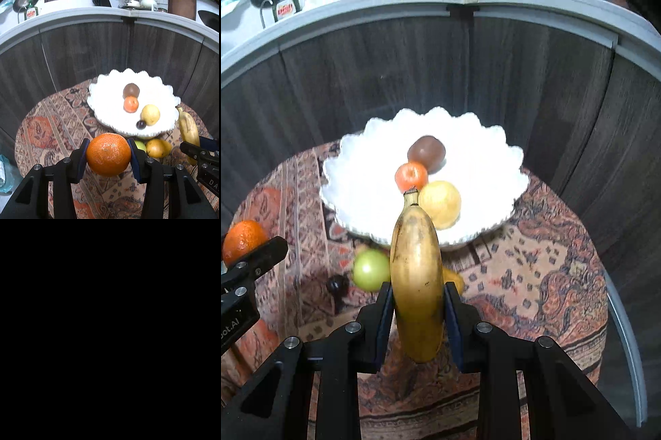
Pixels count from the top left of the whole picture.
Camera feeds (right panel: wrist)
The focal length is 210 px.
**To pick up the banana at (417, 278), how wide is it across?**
2.8 cm

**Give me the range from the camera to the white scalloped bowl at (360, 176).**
31.8 cm

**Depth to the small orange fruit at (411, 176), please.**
27.9 cm

